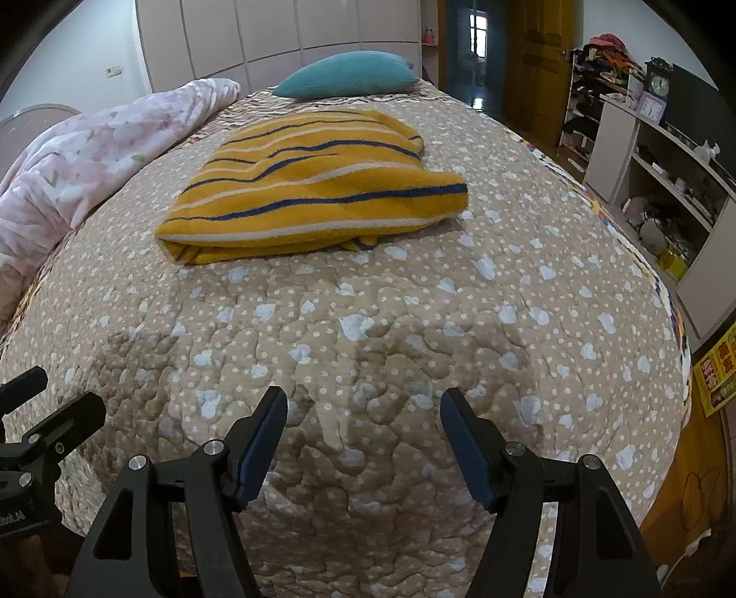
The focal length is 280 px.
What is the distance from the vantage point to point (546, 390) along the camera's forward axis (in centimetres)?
12.4

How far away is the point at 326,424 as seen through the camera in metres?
0.128

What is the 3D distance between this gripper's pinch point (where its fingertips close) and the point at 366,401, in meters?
0.004

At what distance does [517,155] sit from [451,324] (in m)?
0.307

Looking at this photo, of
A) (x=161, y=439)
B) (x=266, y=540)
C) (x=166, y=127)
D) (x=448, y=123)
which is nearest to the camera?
(x=266, y=540)

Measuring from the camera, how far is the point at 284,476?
0.388 feet

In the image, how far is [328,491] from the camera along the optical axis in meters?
0.116

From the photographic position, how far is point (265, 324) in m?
0.158

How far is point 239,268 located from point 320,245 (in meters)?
0.063

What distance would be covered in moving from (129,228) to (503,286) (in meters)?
0.441

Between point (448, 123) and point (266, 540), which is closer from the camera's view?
point (266, 540)

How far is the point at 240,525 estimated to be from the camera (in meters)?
0.106

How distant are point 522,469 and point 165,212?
41.3cm

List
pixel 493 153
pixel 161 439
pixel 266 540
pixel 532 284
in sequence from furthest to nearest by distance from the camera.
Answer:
pixel 493 153
pixel 532 284
pixel 161 439
pixel 266 540

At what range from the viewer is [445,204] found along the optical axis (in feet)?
0.520

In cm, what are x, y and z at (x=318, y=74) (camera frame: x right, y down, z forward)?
(-12.6, -68.5, 57.5)

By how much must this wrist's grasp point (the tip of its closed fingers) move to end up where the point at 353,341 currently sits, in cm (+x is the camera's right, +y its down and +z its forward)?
(-0.6, -2.3, 1.8)

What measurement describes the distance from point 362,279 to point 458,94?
3.270 m

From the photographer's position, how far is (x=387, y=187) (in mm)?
161

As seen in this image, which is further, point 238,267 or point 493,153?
point 493,153

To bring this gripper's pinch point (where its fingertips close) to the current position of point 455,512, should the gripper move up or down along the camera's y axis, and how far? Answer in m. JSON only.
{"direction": "down", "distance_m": 0.063}

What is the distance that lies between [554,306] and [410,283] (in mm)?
96

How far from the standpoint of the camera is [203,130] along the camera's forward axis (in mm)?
664

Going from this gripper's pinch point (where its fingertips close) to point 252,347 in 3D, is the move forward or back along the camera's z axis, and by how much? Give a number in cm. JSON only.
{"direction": "forward", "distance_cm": 2.0}

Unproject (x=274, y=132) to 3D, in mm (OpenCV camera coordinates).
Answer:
(-85, -176, 219)

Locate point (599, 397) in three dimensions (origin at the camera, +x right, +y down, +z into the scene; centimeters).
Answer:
(13.7, 4.7, 11.6)

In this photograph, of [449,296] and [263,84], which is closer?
[449,296]
